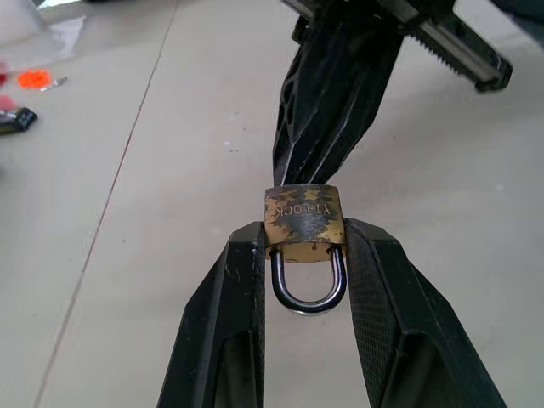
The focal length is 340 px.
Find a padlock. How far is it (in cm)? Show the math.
Position in the image: (303, 212)
Endpoints: (302, 185), (308, 314)
Size in the image = sqrt((308 - 302)^2 + (314 - 185)^2) = 129 px
Real size ≈ 3.6 cm
Depth = focal length * real size / size in the image = 340 * 3.6 / 129 = 9.5 cm
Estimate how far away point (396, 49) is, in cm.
11.2
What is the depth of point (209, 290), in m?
0.069
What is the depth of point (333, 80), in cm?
10.1
